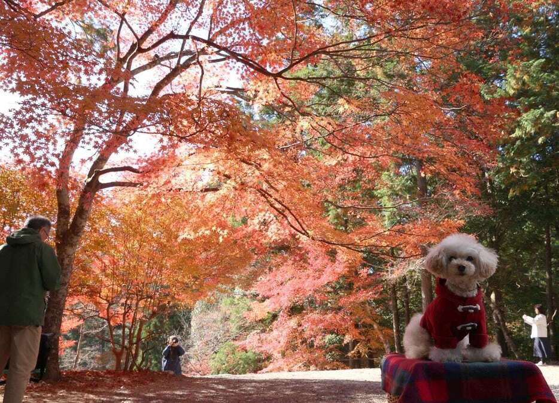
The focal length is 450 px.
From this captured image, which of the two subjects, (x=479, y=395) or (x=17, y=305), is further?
(x=17, y=305)

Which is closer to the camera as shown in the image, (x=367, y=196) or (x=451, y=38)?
(x=451, y=38)

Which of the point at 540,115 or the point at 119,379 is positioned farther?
the point at 540,115

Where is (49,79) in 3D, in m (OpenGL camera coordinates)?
(-2.64, 1.40, -5.14)

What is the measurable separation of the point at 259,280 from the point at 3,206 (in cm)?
936

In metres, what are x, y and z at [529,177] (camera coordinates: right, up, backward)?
(6.53, 0.63, -11.67)

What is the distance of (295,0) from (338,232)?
4895mm

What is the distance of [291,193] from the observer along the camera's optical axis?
23.7ft

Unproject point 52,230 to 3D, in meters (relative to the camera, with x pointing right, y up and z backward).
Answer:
(-4.31, -0.55, -8.48)

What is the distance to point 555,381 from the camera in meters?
7.81

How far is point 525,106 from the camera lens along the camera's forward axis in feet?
38.2

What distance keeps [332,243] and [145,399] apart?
351 cm

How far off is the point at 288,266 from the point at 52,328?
842 centimetres

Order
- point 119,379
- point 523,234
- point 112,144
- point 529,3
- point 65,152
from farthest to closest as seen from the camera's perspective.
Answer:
point 523,234 > point 529,3 > point 119,379 > point 65,152 > point 112,144

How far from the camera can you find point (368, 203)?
15188mm

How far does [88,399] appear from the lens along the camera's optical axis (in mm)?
5984

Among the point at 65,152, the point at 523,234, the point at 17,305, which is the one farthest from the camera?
the point at 523,234

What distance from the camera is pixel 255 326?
18531 mm

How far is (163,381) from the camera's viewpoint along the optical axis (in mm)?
8789

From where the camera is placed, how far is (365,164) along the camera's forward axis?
10461mm

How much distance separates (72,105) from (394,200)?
11.1m

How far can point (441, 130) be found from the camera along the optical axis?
9.28 meters

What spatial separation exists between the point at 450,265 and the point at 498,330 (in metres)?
16.1
